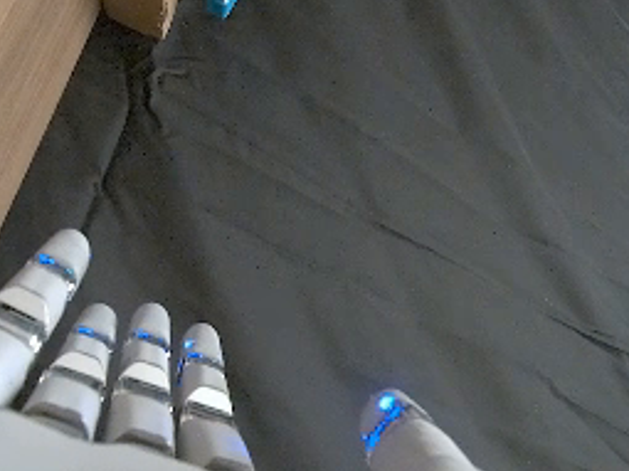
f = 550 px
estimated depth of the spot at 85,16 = 49 centimetres
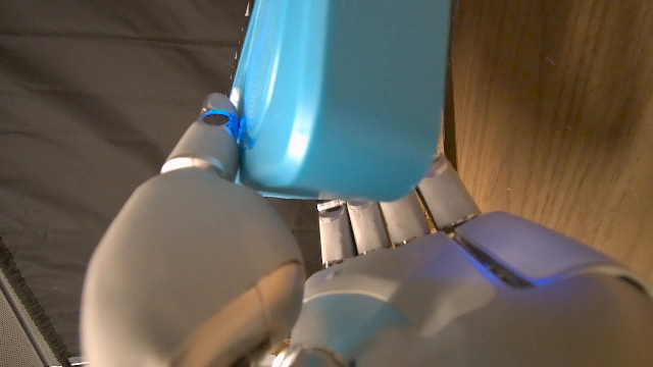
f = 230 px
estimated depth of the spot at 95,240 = 55 centimetres
